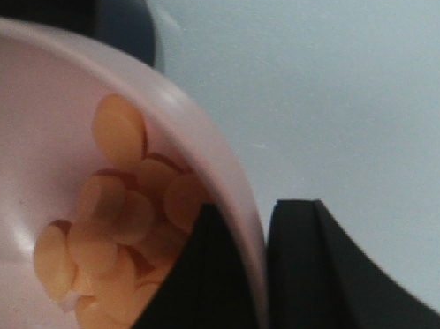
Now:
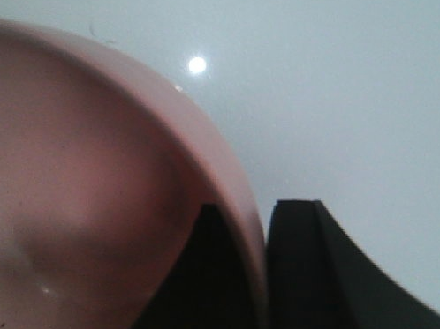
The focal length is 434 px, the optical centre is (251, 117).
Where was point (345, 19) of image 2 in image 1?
out of view
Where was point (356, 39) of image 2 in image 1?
out of view
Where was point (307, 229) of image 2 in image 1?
on the gripper
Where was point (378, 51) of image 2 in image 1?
out of view
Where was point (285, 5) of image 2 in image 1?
out of view
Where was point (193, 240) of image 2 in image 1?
on the gripper
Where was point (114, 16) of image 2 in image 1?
out of view
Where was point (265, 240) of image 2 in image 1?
on the gripper
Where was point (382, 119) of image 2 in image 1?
out of view
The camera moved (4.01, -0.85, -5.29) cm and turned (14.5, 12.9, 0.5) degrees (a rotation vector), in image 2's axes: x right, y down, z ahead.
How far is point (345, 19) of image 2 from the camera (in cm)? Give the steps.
In image 1: out of view, so can't triangulate
Estimated depth ≈ 40.1 cm
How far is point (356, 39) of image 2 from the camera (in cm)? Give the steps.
In image 1: out of view, so can't triangulate
Estimated depth ≈ 39.3 cm
